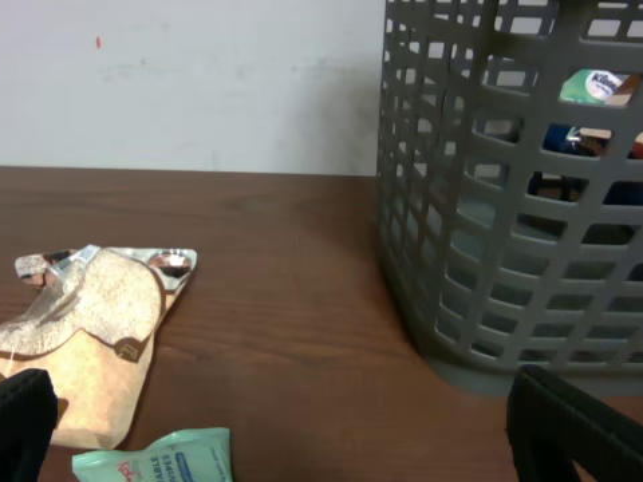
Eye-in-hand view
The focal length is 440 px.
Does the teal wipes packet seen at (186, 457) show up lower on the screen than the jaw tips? yes
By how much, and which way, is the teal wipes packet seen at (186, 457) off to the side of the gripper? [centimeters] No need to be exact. left: 4 cm
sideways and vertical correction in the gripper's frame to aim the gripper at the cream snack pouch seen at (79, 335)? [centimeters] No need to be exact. left: 13 cm and down: 12 cm
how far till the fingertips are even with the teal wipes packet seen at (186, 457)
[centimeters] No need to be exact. 8 cm
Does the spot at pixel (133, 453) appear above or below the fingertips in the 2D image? below
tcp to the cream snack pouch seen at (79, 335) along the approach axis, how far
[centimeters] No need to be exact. 18 cm
